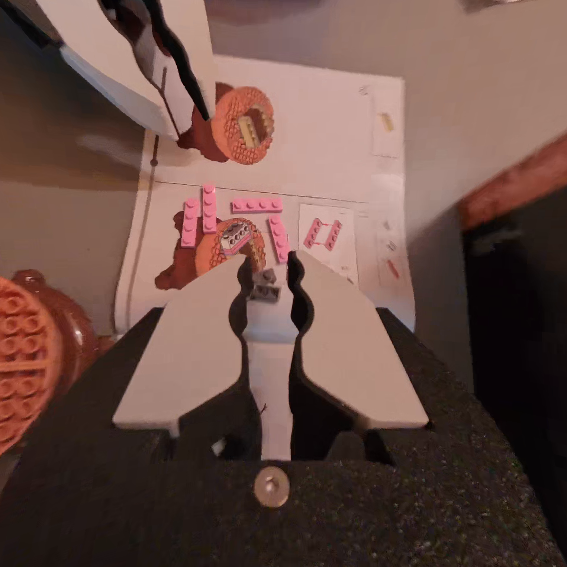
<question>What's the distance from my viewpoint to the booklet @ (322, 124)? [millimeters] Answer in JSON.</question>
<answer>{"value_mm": 209}</answer>
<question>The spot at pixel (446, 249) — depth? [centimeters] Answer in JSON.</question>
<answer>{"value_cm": 20.8}</answer>
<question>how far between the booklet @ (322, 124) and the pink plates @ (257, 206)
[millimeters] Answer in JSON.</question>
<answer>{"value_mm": 78}</answer>
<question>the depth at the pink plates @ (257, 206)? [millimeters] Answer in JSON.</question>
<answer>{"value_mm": 191}</answer>
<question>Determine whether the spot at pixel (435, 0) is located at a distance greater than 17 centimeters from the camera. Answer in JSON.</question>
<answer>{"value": true}</answer>
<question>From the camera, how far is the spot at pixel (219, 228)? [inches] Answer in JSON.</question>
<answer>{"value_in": 7.4}</answer>
